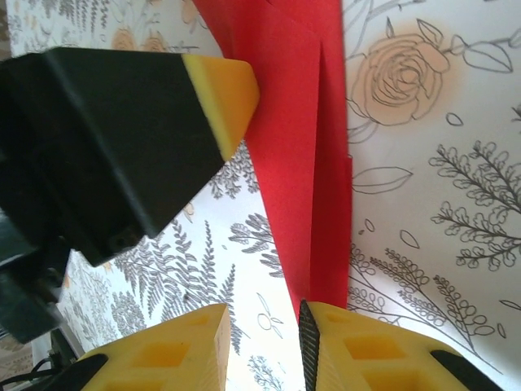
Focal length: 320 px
1. Is the red paper at pixel (290,40) higher or lower than the gripper's aim point in the wrist camera, and by what distance?
[A] 74 mm up
[B] 74 mm down
A
2. Is the large outlined rose at pixel (399,81) higher or lower than the gripper's aim point in the wrist camera, and by what distance?
[A] 62 mm down
[B] 62 mm up
B
3. How far from the camera would you say the red paper at pixel (290,40) is?
[A] 755 mm
[B] 115 mm
[C] 215 mm
[D] 403 mm
B
4. How much more forward travel do the fingers need to be level with the large outlined rose at pixel (399,81)?
[A] 30 mm
[B] 64 mm
A
5. State the lateral offset of the large outlined rose at pixel (399,81) with respect to the gripper tips.
[A] 40 mm left
[B] 40 mm right
B
6. What left-right shift would put the TCP in line with the red paper at pixel (290,40)?
9 mm right
